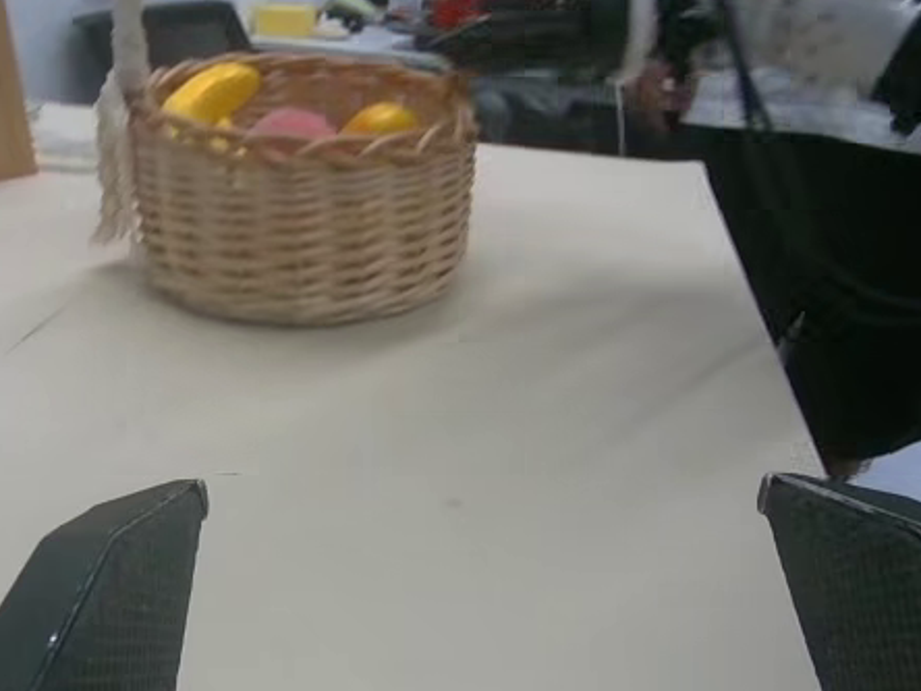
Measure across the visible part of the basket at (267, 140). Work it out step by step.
Actual size ~ 20.2 cm
Endpoints: (99, 123), (473, 162)
Apparent size = sqrt((473 - 99)**2 + (162 - 123)**2) = 376 px
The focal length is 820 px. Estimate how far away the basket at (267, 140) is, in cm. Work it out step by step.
Depth = focal length * actual size / apparent size = 820 * 20.2 / 376 = 44.1 cm
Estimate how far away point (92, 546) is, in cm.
7.4
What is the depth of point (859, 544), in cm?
8.2
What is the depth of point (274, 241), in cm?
40.4
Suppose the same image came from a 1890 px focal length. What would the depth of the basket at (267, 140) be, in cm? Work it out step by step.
Depth = focal length * actual size / apparent size = 1890 * 20.2 / 376 = 101.5 cm
